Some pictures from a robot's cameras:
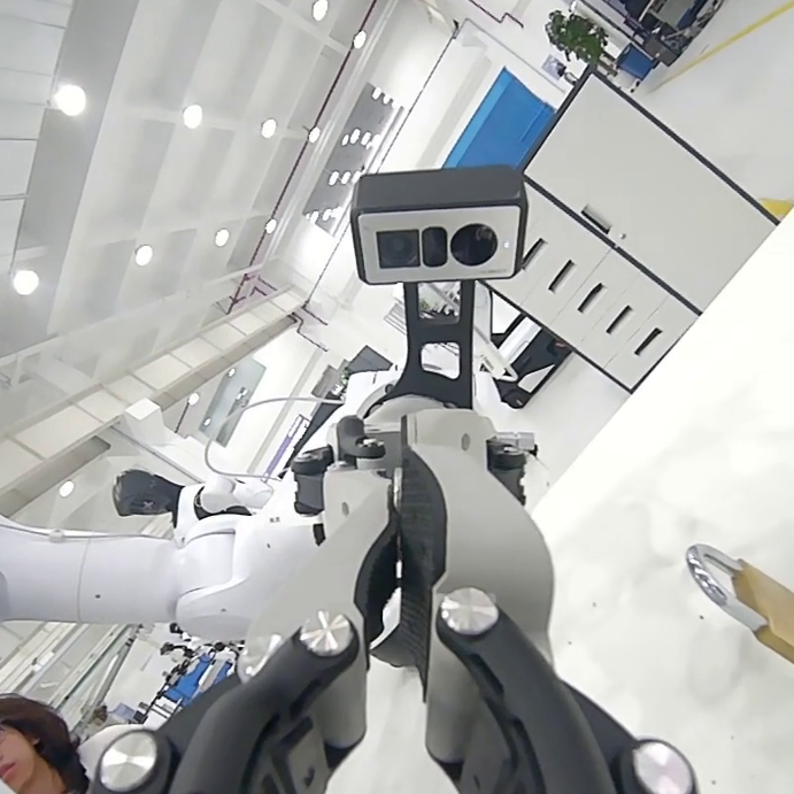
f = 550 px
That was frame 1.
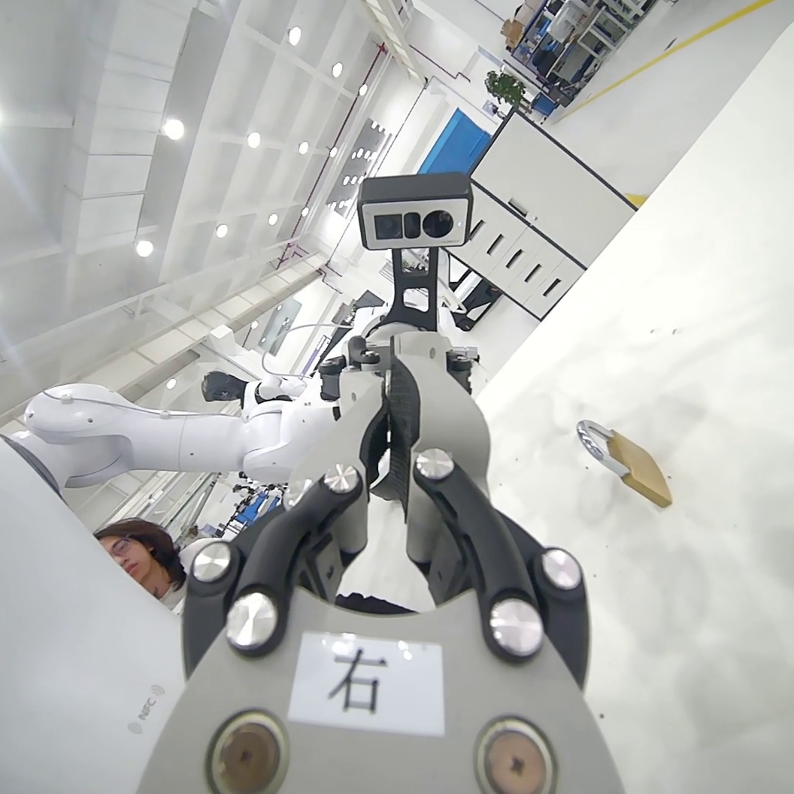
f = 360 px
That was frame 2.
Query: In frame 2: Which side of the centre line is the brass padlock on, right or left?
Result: right
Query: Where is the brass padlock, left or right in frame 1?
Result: right
